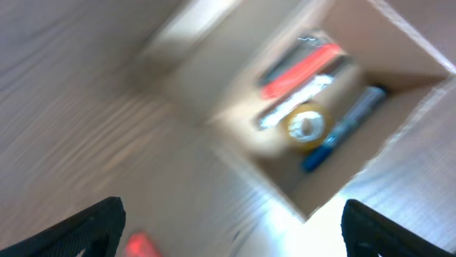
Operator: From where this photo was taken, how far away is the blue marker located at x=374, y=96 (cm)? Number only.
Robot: 28.3
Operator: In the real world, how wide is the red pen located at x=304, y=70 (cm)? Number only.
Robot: 2.3
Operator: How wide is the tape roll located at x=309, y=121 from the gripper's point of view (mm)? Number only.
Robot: 56
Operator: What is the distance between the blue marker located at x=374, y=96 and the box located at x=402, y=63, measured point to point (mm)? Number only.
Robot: 54
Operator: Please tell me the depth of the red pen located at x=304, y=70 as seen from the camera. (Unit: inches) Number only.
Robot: 11.2
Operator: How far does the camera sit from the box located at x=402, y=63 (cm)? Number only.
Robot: 23.6
